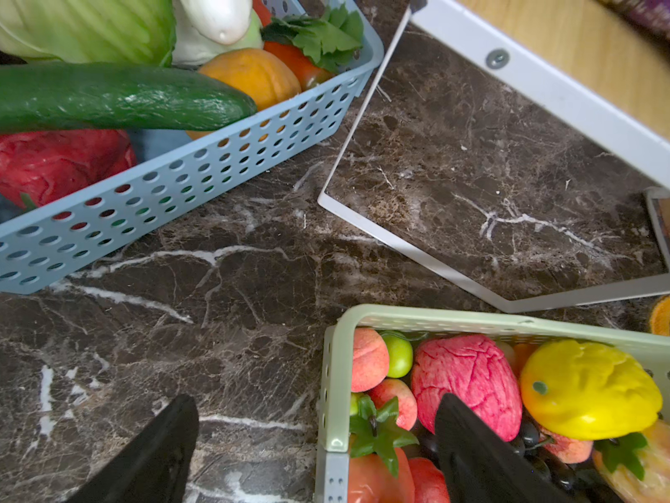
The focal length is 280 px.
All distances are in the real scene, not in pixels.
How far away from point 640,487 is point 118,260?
38.3cm

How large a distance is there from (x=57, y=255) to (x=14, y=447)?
4.41 inches

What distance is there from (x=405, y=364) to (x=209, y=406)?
140mm

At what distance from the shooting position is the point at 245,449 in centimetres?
18.9

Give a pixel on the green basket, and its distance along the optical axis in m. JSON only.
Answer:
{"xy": [333, 369], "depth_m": 0.139}

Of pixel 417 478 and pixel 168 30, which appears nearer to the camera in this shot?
pixel 168 30

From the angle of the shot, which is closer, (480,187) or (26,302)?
(26,302)

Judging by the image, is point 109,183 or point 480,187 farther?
point 480,187

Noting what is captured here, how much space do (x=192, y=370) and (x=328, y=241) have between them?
0.454 feet

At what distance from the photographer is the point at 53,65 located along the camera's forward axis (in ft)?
0.415

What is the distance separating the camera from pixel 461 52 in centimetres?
11.4

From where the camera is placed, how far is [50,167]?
142 millimetres

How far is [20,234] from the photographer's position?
123 mm

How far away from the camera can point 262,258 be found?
22.4 cm

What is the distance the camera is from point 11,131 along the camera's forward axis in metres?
0.130

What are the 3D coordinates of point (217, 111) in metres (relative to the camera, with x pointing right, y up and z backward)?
(-0.065, 0.072, -0.151)

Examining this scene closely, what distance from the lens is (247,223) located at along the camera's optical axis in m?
0.228

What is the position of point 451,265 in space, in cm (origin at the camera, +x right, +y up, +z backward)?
(10.8, -1.2, -27.3)
